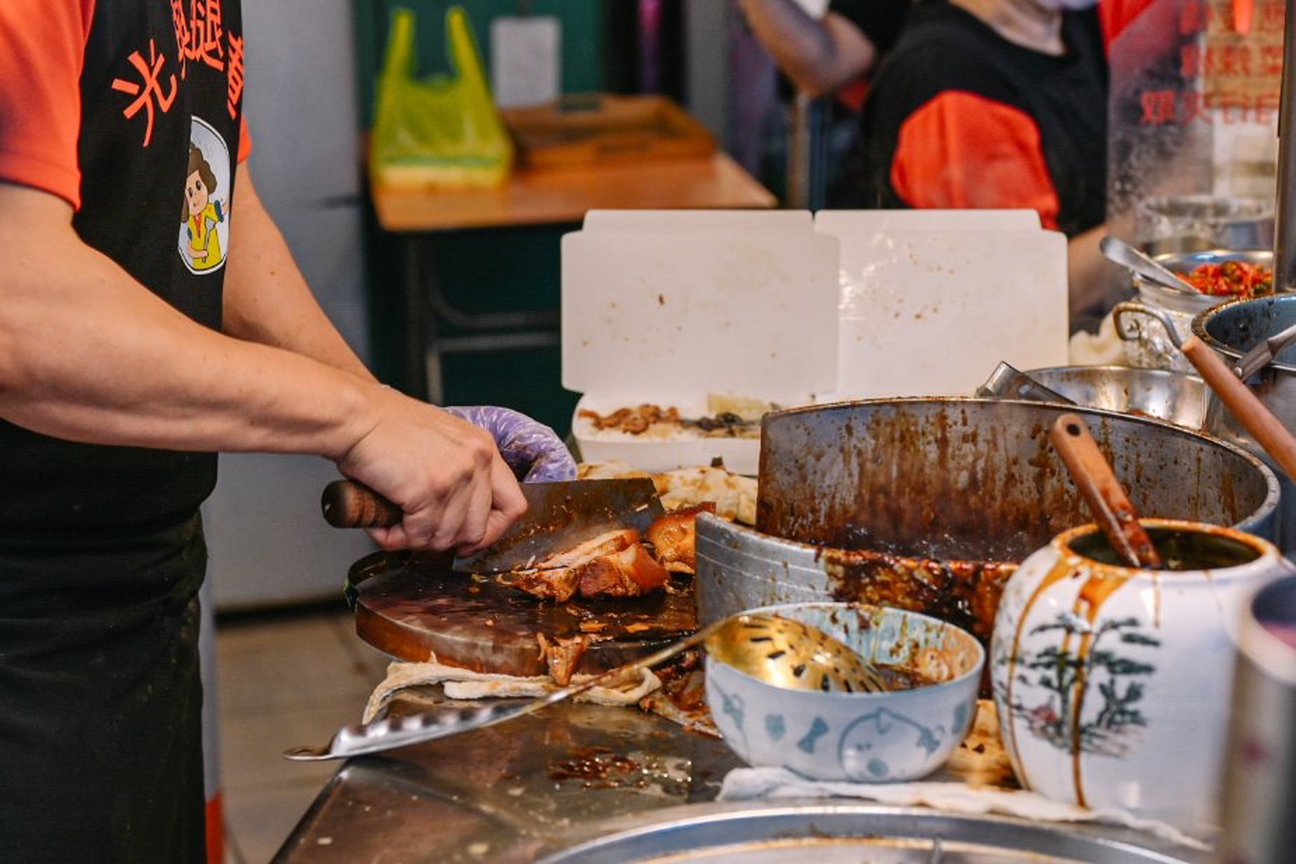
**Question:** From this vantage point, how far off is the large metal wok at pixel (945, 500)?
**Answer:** 1.69 m

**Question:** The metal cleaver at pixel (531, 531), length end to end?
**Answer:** 0.26 m

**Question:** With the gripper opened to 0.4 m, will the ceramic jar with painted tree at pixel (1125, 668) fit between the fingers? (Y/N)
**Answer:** Y

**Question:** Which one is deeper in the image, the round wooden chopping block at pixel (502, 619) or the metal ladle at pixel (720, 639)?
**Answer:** the round wooden chopping block

